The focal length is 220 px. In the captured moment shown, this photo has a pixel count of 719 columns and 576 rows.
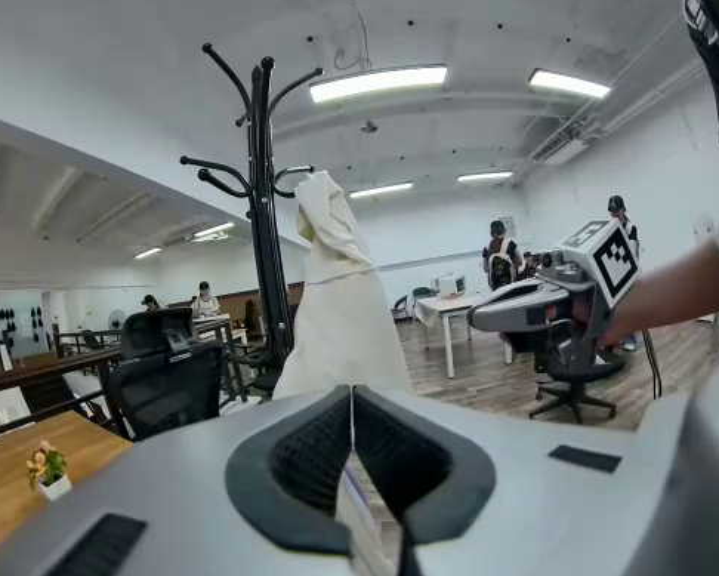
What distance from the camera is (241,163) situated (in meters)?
2.539

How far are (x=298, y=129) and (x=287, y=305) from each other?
329.7 cm

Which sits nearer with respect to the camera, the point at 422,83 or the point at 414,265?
the point at 422,83

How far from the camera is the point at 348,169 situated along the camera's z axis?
13.649 feet

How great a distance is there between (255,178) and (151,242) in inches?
255.07

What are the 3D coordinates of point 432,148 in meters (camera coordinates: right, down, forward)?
(1.441, -2.671, 3.783)

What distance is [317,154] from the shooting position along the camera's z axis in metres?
3.456

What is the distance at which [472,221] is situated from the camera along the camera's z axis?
16.650 ft

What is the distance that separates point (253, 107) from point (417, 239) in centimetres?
516.5

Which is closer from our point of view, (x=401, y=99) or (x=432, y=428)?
(x=432, y=428)

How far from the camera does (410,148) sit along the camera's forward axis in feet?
12.214

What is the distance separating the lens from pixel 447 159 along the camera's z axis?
4.109 metres

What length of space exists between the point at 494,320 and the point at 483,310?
18mm

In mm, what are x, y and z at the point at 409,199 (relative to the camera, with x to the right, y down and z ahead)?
(1213, -2142, 5116)

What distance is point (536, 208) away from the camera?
433.2 centimetres

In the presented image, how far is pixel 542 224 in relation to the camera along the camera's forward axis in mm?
4255

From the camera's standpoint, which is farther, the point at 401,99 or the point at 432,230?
the point at 432,230

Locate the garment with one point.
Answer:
[333,301]
